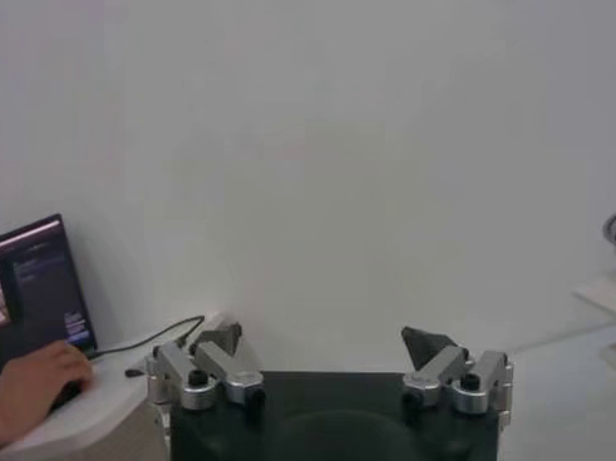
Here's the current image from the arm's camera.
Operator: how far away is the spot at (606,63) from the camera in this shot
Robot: 22.5 inches
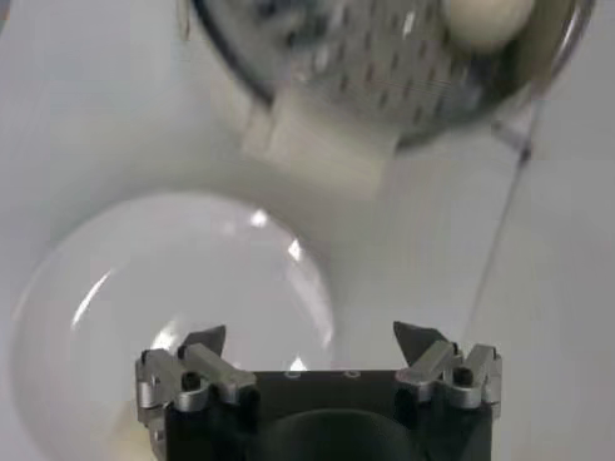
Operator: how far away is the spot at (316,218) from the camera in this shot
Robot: 18.4 inches
